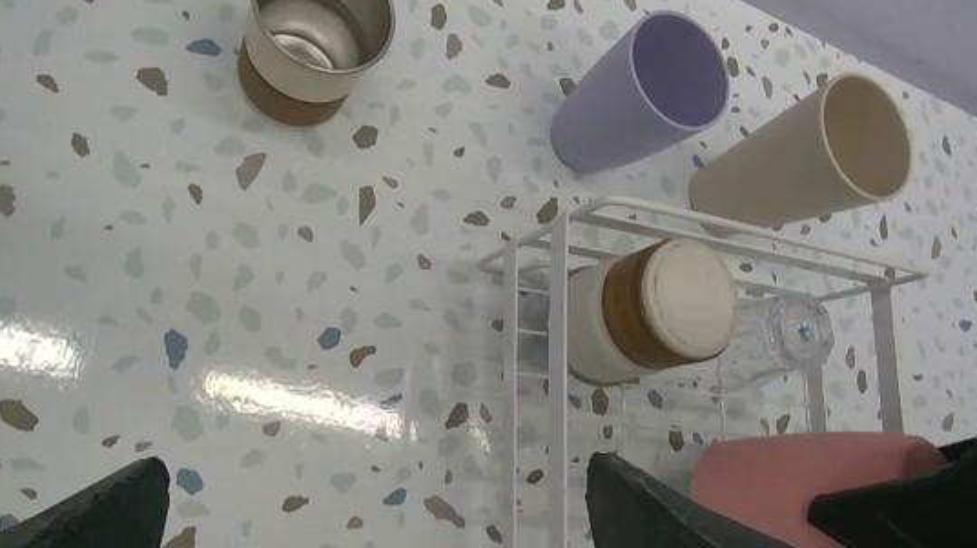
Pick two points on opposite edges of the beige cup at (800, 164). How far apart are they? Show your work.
True size ≈ 7.3 cm
Opposite edges: (771, 121), (833, 212)
Apparent size = sqrt((833 - 771)^2 + (212 - 121)^2) = 110 px
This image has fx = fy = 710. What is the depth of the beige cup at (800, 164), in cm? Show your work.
Distance = focal length * true size / apparent size = 710 * 7.3 / 110 = 47.1 cm
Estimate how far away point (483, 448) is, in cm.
45.7
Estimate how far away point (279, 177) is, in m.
0.431
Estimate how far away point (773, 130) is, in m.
0.480
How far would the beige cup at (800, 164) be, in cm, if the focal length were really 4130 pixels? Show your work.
Distance = focal length * true size / apparent size = 4130 * 7.3 / 110 = 274.1 cm
